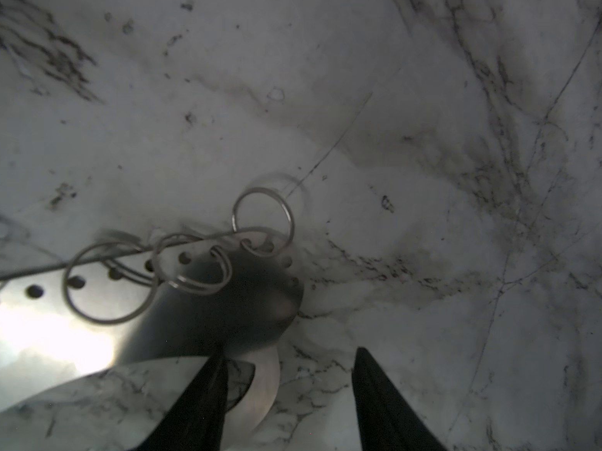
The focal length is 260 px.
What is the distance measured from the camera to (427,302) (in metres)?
0.136

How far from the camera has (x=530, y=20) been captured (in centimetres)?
13.4

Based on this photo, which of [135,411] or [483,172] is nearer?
[135,411]

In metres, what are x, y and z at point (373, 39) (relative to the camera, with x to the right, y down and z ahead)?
(0.029, -0.070, 0.102)

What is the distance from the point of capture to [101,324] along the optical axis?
0.080 meters

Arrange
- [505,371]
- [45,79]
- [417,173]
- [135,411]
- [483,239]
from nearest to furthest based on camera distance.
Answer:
1. [45,79]
2. [135,411]
3. [417,173]
4. [483,239]
5. [505,371]

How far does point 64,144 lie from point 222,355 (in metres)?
0.077

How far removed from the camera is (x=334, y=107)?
100 mm

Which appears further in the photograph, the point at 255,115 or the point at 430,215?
the point at 430,215

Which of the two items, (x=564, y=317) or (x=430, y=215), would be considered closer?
(x=430, y=215)

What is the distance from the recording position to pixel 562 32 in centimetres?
14.4

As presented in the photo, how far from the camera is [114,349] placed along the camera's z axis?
82mm

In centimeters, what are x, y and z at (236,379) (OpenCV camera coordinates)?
(-2.5, 5.6, 10.2)

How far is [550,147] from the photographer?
15.6cm

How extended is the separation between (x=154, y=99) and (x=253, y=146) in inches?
1.28

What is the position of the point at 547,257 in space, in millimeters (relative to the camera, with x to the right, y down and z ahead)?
(156, 19, 172)

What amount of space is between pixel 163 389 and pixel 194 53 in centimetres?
10.7

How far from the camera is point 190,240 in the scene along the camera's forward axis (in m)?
0.087

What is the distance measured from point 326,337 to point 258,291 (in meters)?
0.039

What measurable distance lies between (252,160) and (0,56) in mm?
69

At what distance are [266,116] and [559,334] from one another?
0.803 feet

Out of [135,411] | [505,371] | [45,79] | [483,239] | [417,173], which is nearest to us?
[45,79]

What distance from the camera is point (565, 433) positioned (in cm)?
21.8
